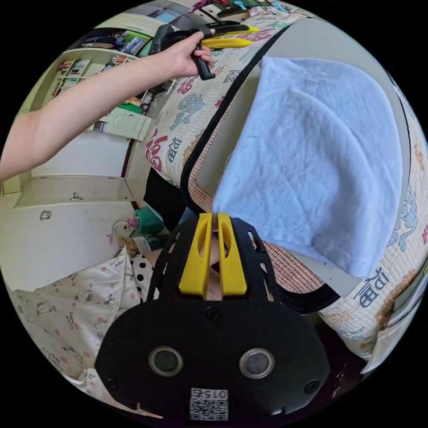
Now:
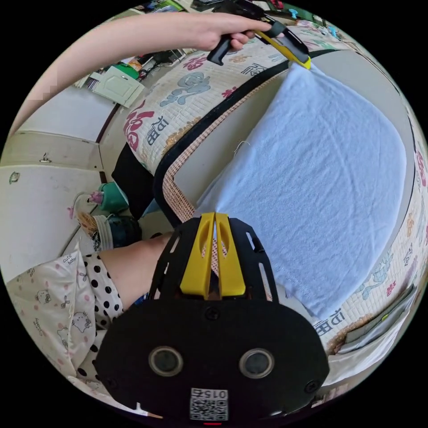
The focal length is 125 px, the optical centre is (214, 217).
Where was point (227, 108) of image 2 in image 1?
[221, 114]
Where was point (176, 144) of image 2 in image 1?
[192, 154]
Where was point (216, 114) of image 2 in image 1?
[214, 123]
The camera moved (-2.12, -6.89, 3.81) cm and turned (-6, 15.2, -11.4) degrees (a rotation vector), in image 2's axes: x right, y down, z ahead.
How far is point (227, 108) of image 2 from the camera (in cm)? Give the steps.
Same point in image 1: (221, 114)
Lens distortion: too large to triangulate
Depth ≈ 22.5 cm
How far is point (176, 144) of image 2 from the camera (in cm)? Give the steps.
Same point in image 1: (192, 154)
Lens distortion: too large to triangulate
Depth ≈ 26.9 cm
